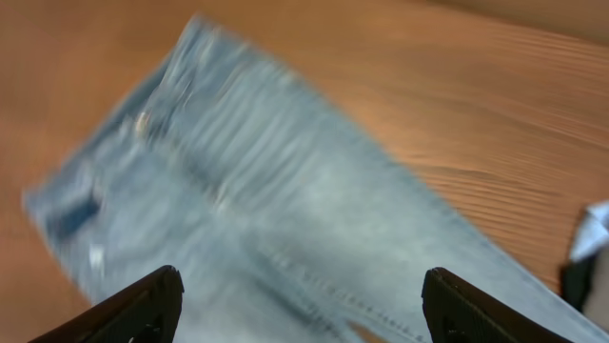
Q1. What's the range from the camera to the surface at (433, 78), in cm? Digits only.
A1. 47.0

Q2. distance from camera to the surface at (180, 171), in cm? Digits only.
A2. 45.1

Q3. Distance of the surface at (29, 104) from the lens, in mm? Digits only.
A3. 477

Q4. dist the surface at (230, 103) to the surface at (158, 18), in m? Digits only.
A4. 0.195

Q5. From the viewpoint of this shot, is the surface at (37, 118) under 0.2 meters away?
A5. no

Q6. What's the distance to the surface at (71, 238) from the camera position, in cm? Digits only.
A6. 43.6

